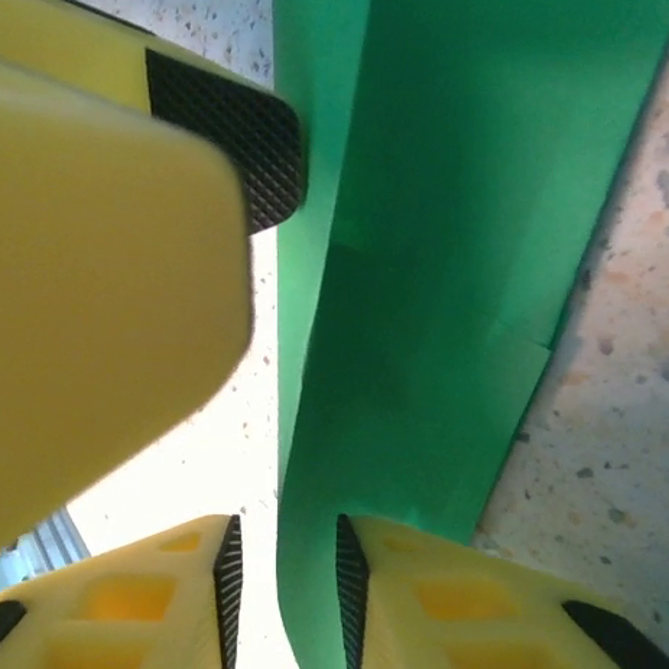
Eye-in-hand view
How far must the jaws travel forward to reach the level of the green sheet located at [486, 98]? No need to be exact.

19mm

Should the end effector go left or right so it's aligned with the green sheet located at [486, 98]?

right

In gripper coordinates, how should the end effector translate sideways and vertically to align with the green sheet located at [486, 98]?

right: 28mm, up: 67mm

